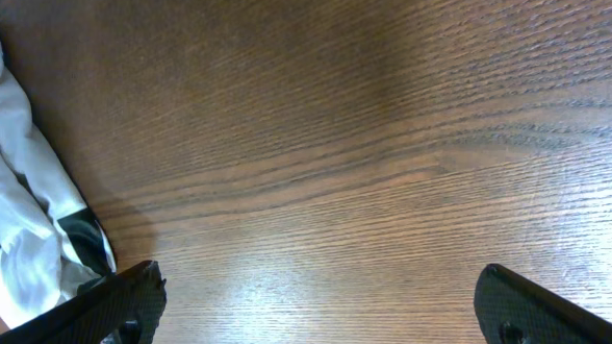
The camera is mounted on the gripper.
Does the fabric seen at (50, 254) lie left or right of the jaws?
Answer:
left
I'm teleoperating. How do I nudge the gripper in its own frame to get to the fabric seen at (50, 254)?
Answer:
Left by 8.2 in, then down by 4.1 in, then forward by 5.1 in.
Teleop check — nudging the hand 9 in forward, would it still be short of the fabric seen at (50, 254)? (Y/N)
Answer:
N.
